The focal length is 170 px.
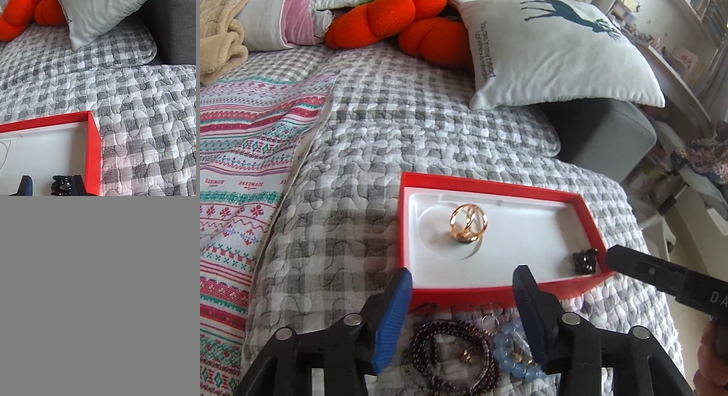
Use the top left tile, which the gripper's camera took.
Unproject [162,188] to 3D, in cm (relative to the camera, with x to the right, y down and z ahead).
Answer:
(7.3, 8.8, 15.6)

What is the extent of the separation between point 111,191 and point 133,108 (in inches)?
4.43

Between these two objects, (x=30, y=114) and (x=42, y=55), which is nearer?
(x=30, y=114)

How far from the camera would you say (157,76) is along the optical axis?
266 mm

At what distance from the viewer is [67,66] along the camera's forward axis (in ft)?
1.22

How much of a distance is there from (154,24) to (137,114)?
23.1 centimetres

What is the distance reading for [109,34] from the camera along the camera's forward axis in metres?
0.41

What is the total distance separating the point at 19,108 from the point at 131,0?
0.29 meters

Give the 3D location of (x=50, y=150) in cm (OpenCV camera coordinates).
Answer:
(-5.0, 5.6, 17.2)

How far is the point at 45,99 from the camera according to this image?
0.29 m

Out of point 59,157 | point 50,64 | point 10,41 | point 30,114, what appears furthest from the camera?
point 10,41

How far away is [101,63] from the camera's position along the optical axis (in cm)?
35.4

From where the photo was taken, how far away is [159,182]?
6.30 inches

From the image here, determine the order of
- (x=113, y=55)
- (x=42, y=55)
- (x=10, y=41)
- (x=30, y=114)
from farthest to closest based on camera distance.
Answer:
(x=10, y=41) → (x=42, y=55) → (x=113, y=55) → (x=30, y=114)

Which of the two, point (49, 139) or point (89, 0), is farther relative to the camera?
point (89, 0)

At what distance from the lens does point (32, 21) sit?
2.357ft

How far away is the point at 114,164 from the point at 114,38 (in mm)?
300

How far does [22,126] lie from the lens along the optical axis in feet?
0.62

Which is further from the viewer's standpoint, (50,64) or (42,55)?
(42,55)

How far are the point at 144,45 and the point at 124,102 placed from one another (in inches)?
7.02

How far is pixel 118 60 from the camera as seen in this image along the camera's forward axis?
13.75 inches

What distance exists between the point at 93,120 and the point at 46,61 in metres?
0.28

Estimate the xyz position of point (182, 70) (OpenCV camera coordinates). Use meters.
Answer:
(0.146, -0.053, 0.268)
